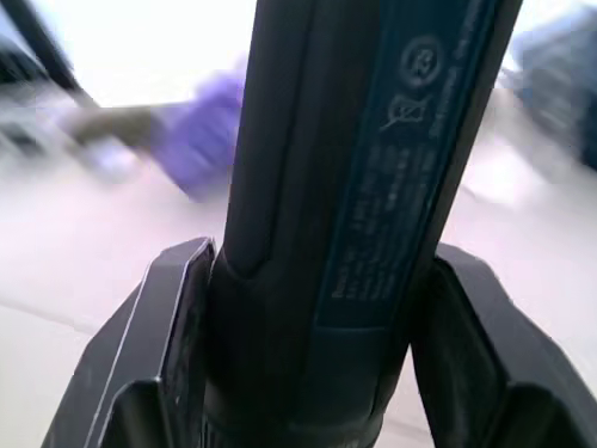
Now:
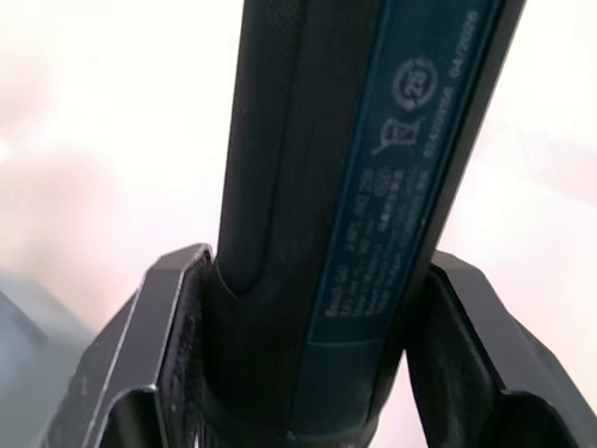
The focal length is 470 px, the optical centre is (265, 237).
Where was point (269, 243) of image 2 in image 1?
on the gripper
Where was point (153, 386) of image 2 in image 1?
on the gripper
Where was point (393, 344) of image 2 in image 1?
on the gripper
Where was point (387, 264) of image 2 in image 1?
on the gripper
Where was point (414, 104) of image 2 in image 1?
on the gripper
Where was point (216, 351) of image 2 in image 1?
on the gripper
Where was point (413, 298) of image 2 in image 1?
on the gripper
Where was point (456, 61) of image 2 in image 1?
on the gripper
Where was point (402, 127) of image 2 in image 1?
on the gripper
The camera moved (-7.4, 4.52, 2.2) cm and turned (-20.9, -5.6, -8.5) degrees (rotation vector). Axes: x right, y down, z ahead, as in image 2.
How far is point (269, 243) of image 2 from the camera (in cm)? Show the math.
In image 1: it moves with the camera, so can't triangulate
Depth ≈ 6.5 cm
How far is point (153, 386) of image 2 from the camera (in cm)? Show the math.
In image 1: it moves with the camera, so can't triangulate
Depth ≈ 5.7 cm
